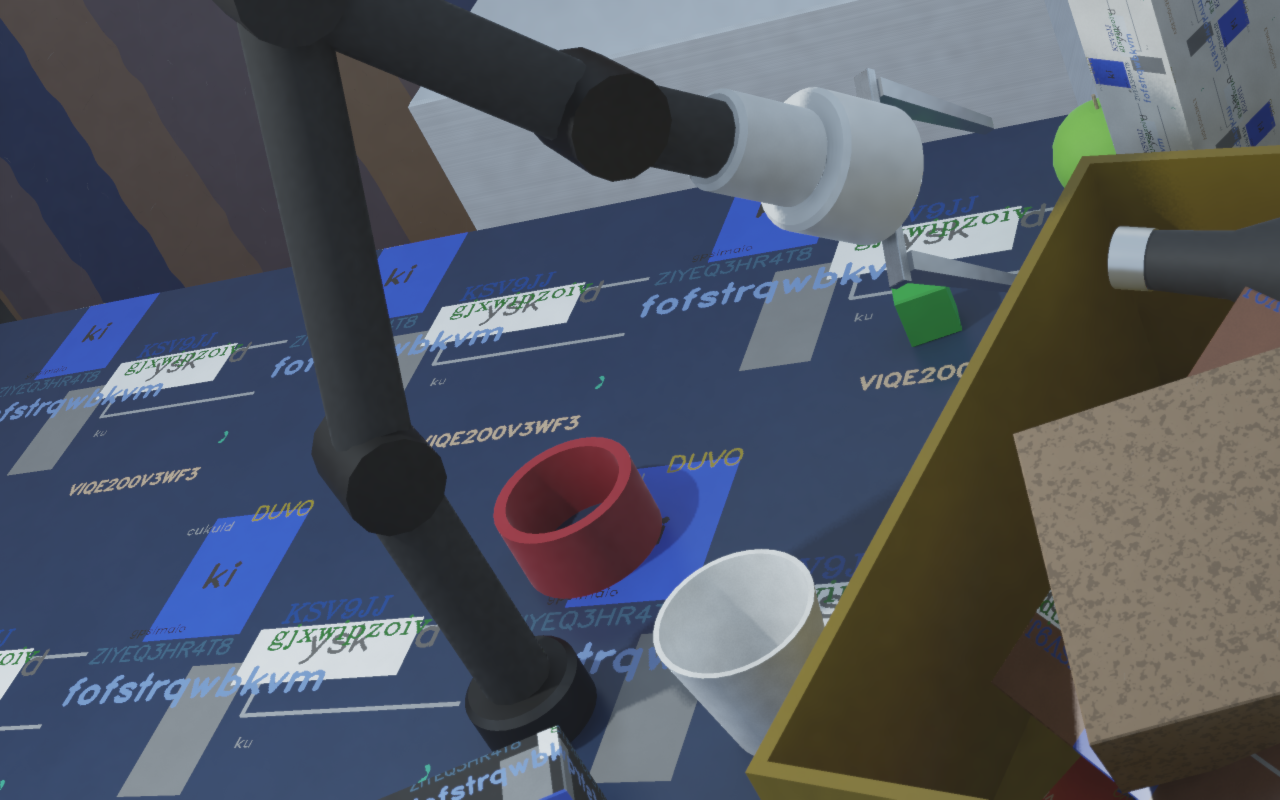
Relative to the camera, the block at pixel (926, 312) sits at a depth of 116.5 cm.
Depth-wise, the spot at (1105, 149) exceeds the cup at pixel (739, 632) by 17.1 cm.
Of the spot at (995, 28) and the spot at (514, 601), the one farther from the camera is the spot at (995, 28).
